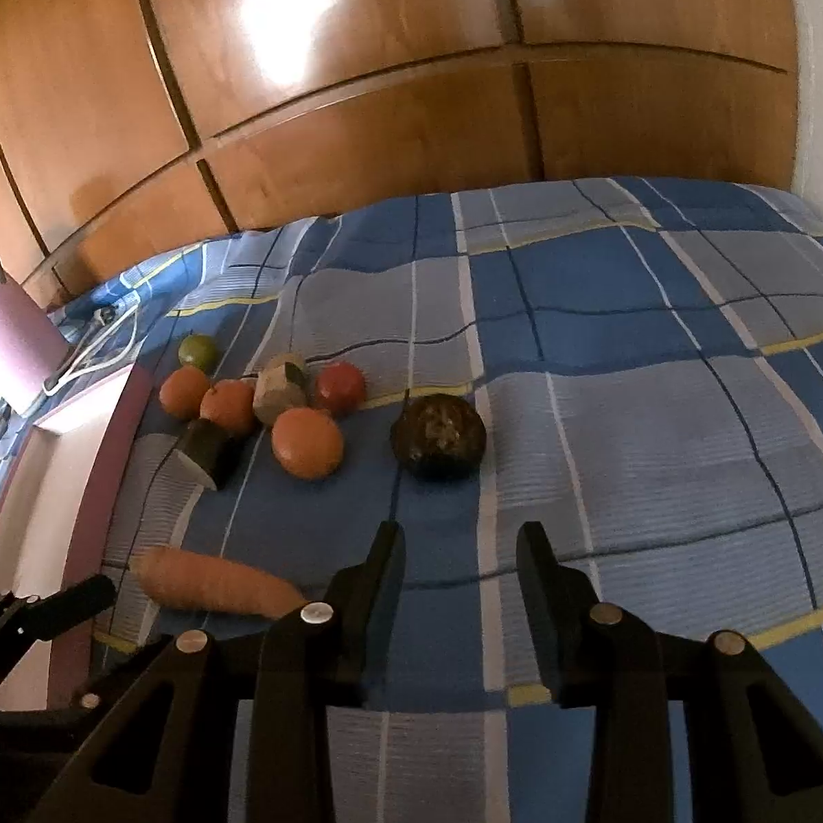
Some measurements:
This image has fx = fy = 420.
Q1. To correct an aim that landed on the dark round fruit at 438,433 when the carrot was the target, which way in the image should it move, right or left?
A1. left

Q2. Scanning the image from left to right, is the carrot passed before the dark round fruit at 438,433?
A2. yes

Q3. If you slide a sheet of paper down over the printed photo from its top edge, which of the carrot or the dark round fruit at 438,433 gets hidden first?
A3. the dark round fruit

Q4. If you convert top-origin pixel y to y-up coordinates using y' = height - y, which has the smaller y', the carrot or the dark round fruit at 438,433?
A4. the carrot

